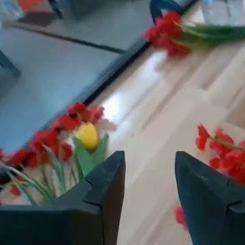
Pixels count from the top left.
Any idea how wide the yellow bloom near (88, 137) is?
4.2 centimetres wide.

Which sits in front relative to the camera, the yellow bloom near (88, 137) or the red spray near (233, 153)?
Should be the red spray.

